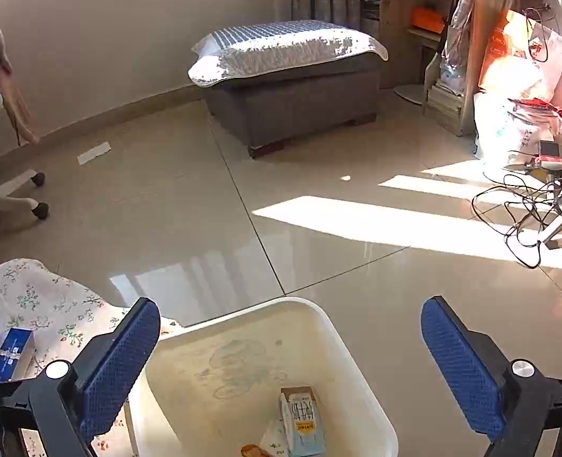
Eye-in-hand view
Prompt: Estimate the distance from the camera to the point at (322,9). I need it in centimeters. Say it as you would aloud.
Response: One hundred thirty-two centimetres.

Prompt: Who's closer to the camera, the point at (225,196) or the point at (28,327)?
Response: The point at (28,327).

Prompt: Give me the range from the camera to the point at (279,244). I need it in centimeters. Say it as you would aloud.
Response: Seventy-nine centimetres.

